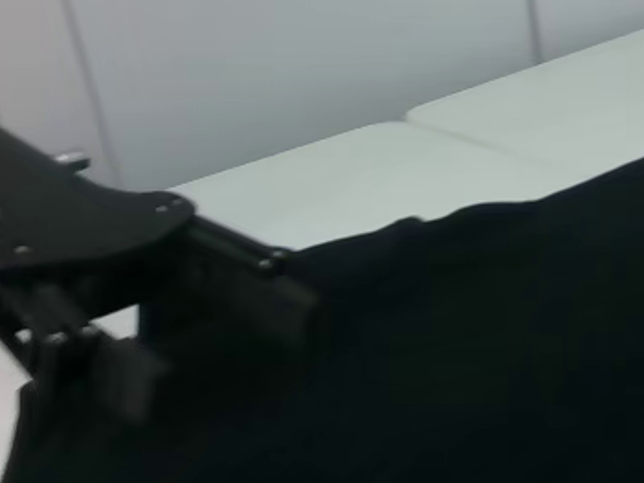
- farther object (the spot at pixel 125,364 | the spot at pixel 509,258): The spot at pixel 509,258.
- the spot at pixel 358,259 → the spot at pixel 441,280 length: 6.6 centimetres.
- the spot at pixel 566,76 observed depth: 98.1 centimetres.
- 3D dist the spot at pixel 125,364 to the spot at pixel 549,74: 69.3 centimetres.
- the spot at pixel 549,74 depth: 100.1 centimetres.
